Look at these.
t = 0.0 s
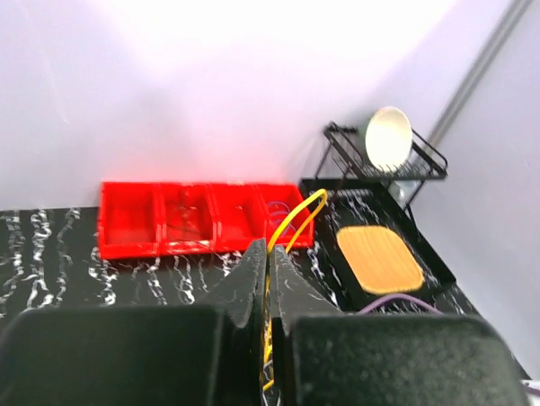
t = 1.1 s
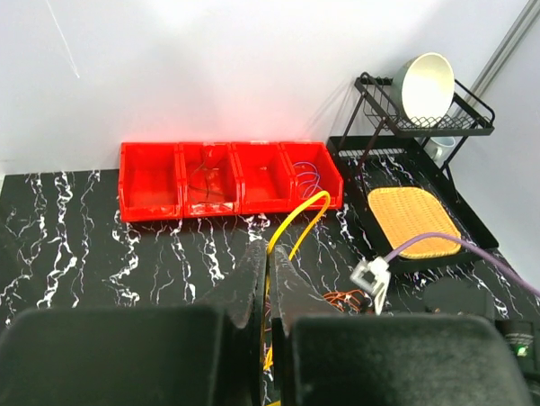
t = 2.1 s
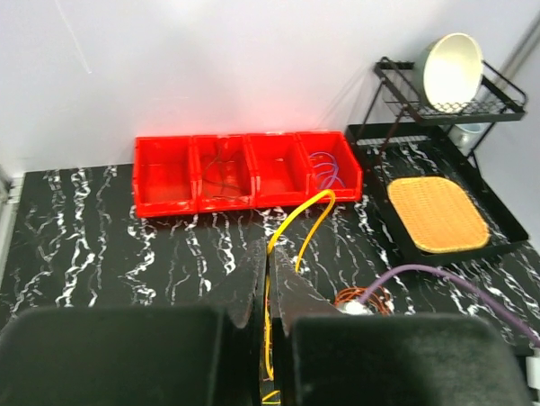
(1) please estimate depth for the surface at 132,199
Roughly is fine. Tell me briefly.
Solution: About 75cm from the camera.
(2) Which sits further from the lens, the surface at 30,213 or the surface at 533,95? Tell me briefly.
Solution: Farther: the surface at 533,95
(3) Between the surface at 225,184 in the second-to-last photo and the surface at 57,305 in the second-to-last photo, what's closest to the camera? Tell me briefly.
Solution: Looks like the surface at 57,305 in the second-to-last photo.
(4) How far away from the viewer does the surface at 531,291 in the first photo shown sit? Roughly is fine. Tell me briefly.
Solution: It's 81cm away.
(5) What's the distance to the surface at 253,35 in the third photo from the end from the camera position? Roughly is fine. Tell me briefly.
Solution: Roughly 68cm.
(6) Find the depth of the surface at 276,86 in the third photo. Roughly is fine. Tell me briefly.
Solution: The surface at 276,86 in the third photo sits about 75cm away.
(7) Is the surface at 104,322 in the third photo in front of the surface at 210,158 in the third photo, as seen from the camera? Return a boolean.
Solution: True
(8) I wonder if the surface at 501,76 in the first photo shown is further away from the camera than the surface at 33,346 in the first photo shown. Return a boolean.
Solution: True
